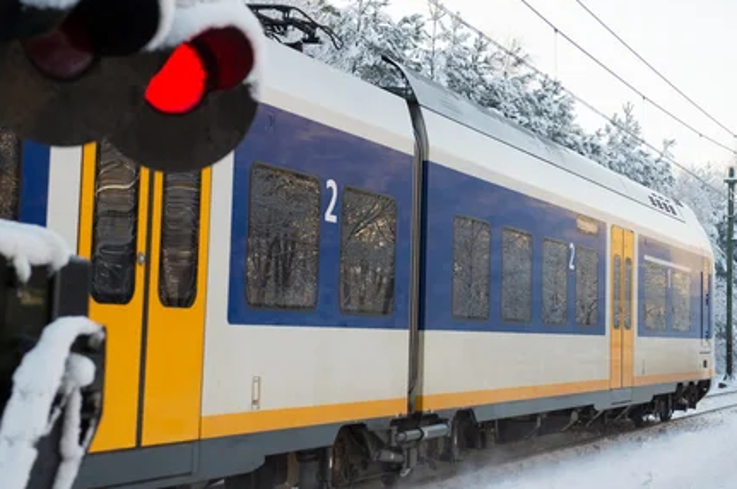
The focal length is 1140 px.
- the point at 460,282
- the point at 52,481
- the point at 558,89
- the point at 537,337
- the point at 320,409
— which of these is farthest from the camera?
the point at 558,89

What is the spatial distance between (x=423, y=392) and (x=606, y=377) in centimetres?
558

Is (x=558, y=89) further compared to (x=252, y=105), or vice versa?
(x=558, y=89)

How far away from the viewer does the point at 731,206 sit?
3806 centimetres

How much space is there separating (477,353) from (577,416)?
4320mm

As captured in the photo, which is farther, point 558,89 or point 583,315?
point 558,89

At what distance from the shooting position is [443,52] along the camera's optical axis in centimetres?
3716

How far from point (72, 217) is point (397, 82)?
489cm

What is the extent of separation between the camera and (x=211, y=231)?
269 inches

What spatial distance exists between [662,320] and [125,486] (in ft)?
40.9

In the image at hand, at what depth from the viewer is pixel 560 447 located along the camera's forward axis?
14.9 metres

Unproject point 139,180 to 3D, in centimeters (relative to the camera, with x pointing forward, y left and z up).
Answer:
(628, 126, 35)

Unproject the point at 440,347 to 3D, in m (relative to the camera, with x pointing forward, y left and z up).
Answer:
(9.76, -0.61, -0.88)

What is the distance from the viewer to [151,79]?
2.49 meters

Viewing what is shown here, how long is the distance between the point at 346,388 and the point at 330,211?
4.27ft

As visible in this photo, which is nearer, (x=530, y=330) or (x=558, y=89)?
(x=530, y=330)

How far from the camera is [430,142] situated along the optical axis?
9.73m

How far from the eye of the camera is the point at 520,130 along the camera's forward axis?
1286 cm

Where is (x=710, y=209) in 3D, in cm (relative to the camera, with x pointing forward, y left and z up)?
(5781, -1744, 179)

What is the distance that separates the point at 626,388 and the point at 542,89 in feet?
86.3

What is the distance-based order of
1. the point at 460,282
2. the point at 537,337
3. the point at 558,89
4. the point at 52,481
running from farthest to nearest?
the point at 558,89
the point at 537,337
the point at 460,282
the point at 52,481

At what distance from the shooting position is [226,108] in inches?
106

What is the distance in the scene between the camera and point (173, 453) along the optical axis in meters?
6.43
